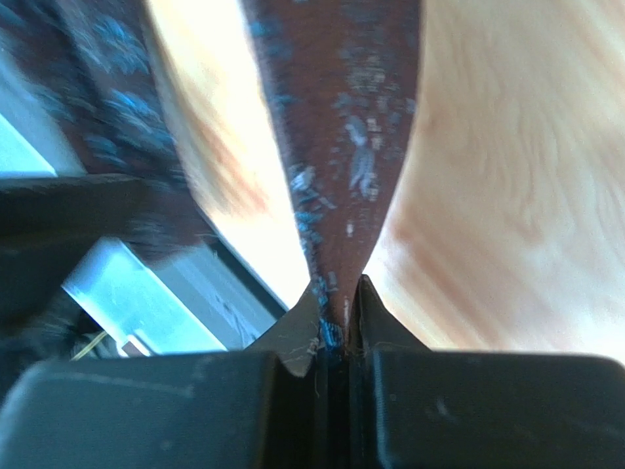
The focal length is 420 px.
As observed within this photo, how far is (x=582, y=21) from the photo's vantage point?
0.294 ft

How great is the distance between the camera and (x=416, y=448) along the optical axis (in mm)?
29

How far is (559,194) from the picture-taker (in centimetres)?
11.6

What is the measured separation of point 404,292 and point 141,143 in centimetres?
16.9

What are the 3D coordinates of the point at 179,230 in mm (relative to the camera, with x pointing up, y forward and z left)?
(2, 264, 80)

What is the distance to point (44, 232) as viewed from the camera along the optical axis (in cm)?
18.9

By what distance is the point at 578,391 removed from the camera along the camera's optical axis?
3.1 cm

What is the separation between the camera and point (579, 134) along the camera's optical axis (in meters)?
0.104

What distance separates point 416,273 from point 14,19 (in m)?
0.257

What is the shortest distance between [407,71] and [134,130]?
17.9 centimetres

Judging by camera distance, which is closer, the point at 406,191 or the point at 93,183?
the point at 406,191

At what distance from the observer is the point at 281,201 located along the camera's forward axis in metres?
0.206

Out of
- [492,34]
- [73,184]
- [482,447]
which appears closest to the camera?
[482,447]

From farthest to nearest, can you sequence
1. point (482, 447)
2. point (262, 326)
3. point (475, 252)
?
point (262, 326)
point (475, 252)
point (482, 447)

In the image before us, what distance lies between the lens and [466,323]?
0.175m

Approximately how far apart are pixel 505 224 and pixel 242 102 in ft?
0.377

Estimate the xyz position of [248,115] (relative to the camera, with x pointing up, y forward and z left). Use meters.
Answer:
(0.051, 0.182, 0.027)

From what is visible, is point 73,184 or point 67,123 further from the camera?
point 67,123

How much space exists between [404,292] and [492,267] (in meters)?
0.049

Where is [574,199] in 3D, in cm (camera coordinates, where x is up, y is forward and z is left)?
(1.0, 11.4, -7.5)

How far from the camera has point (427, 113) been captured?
0.420ft

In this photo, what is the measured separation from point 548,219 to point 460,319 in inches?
2.67
